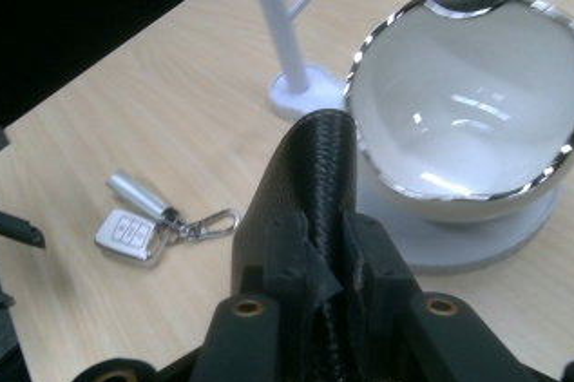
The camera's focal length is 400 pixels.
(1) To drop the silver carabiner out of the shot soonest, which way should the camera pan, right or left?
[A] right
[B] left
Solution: A
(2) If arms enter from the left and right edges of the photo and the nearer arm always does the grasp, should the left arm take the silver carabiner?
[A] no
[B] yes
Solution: B
